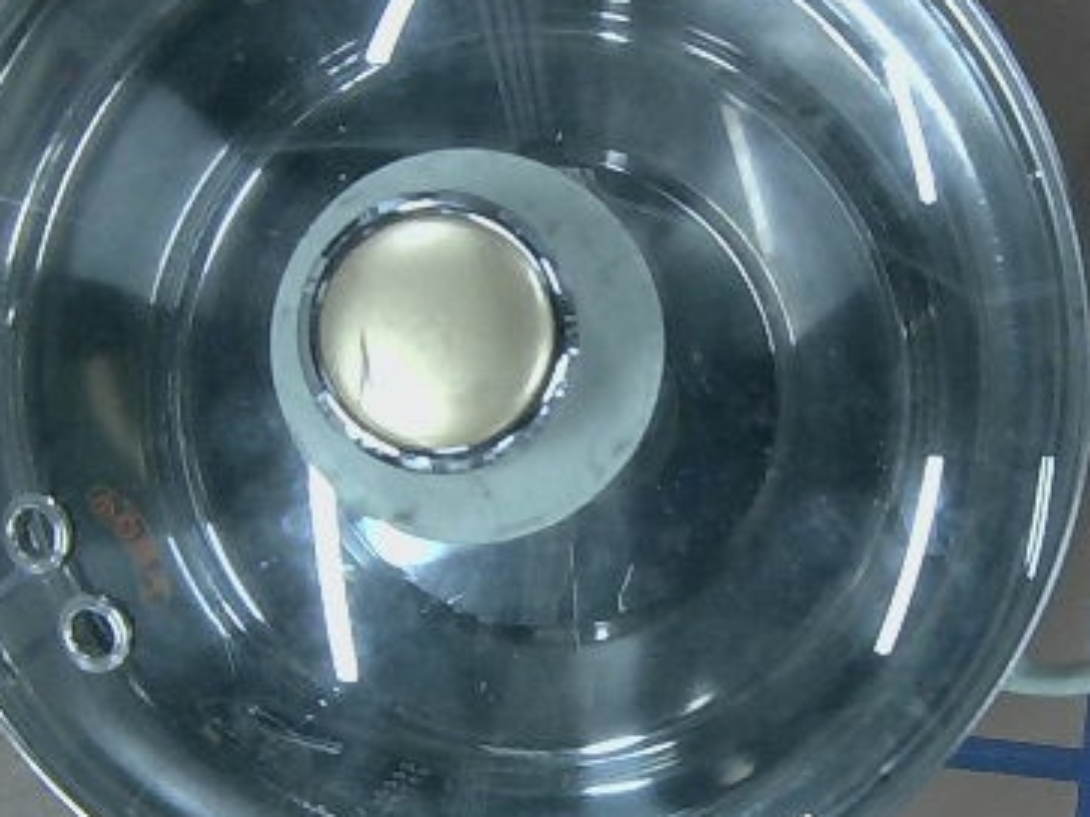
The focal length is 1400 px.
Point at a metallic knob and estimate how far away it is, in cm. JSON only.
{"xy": [436, 331], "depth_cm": 21.9}
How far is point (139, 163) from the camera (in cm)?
31.1
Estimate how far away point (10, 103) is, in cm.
28.4
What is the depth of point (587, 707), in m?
0.36
